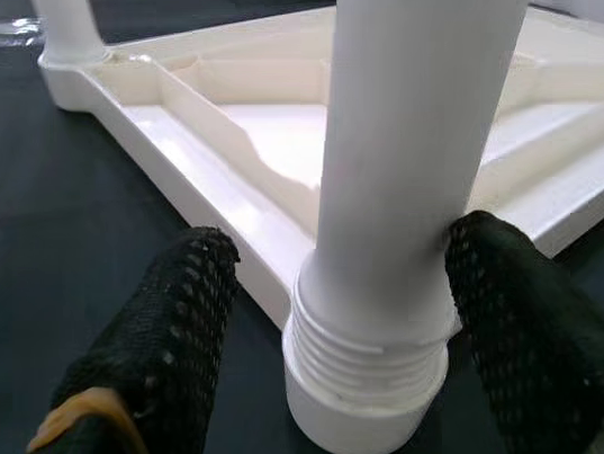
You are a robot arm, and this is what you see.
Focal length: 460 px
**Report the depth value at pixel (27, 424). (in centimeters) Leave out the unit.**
13.5

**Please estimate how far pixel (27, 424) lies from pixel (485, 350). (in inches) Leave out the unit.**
5.2

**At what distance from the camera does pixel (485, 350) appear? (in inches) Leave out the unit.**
3.1

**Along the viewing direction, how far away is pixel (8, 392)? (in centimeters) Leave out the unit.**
14.3

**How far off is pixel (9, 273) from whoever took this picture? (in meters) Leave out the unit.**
0.186

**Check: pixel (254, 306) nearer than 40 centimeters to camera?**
yes

